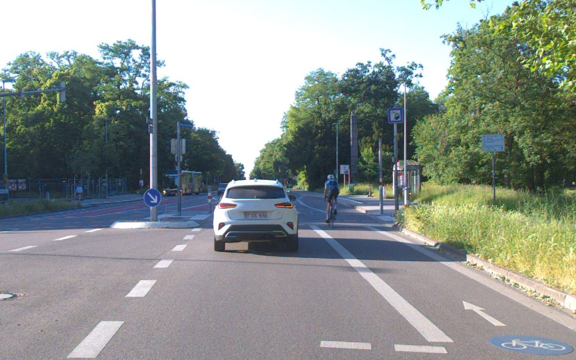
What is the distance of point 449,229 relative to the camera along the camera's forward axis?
15.6 metres

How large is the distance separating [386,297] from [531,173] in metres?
68.9

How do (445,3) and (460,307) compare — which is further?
(445,3)

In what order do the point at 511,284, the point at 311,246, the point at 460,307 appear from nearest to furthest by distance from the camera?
the point at 460,307, the point at 511,284, the point at 311,246

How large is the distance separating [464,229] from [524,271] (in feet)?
15.8

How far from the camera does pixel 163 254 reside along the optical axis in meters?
13.8

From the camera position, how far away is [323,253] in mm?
13829

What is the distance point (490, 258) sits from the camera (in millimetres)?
12212

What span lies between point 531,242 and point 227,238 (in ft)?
18.4

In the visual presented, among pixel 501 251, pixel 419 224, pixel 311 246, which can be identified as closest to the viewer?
pixel 501 251

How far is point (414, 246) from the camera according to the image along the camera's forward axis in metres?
15.3

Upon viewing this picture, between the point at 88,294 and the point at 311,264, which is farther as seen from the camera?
the point at 311,264

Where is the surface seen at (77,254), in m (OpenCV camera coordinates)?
(-4.27, 1.44, 13.59)

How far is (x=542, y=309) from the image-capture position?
834 cm

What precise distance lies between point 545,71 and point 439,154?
61.2 m

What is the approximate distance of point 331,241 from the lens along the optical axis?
1625 cm

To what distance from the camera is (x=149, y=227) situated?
2151 centimetres

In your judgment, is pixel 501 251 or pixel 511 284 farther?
pixel 501 251

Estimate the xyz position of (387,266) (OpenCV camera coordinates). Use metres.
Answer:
(1.74, 1.44, 11.92)

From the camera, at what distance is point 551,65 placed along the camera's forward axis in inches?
411

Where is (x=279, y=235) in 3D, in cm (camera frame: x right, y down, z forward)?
(-17, 105, 1342)

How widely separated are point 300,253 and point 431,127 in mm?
59865

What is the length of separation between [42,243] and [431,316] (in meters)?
11.4
